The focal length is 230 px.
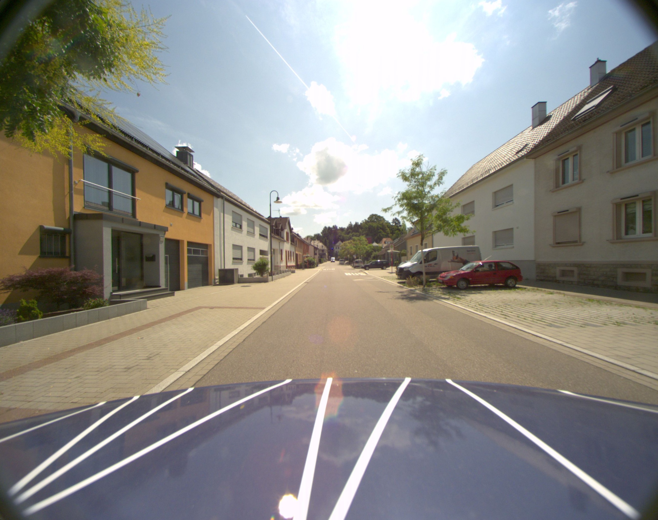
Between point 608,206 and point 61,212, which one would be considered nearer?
point 61,212

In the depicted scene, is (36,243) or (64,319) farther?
(36,243)

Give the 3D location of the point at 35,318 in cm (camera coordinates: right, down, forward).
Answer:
(-658, 125, 516)

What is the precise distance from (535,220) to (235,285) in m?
19.2

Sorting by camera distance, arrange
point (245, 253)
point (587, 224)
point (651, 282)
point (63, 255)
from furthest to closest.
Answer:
1. point (245, 253)
2. point (587, 224)
3. point (651, 282)
4. point (63, 255)

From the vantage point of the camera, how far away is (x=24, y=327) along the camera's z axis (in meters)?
5.07

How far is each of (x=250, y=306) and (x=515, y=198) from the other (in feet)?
55.6

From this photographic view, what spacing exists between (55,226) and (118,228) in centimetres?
147

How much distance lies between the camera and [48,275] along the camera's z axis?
602cm

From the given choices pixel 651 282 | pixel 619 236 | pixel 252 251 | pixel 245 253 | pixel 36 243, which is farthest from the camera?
pixel 252 251

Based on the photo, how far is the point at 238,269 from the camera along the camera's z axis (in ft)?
66.7

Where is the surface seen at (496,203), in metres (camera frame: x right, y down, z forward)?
(12.00, -4.29, 16.70)

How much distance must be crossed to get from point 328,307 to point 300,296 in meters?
3.05

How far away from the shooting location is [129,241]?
10.2m

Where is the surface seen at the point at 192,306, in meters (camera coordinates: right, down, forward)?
(-5.19, 1.63, 8.67)

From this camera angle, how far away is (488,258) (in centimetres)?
1728

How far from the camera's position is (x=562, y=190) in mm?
11886

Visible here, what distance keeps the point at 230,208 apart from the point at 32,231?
1287 centimetres

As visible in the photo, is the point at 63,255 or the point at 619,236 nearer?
the point at 63,255

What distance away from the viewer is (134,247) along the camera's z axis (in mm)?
10133

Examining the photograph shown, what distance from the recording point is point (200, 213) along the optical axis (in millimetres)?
14997

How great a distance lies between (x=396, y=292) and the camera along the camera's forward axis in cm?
1213

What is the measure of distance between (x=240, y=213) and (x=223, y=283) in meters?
7.65
